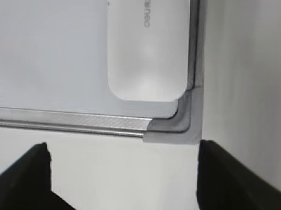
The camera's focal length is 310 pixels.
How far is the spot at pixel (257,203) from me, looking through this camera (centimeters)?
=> 8.0 cm
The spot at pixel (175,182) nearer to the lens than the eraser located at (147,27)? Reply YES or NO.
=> NO
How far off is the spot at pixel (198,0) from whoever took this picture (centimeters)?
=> 25.1 cm
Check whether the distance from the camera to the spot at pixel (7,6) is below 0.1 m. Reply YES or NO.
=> NO
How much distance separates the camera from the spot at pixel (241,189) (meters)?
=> 0.087 m
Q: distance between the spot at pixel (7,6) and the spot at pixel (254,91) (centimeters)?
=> 23.0 cm
